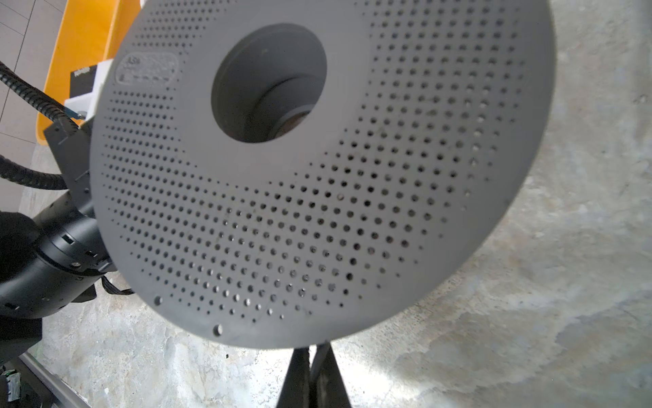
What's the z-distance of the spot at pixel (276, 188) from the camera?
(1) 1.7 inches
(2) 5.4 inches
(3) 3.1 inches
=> (3)
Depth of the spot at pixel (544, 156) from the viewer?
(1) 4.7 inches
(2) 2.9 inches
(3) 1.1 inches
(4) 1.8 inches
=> (1)
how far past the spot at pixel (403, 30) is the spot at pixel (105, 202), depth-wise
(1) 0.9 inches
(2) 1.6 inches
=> (1)
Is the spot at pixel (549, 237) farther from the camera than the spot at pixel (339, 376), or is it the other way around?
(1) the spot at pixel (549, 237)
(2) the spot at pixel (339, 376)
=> (1)
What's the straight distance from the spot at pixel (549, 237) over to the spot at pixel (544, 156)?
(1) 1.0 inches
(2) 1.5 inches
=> (2)
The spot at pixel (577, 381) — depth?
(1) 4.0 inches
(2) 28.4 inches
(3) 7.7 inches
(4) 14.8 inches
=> (1)
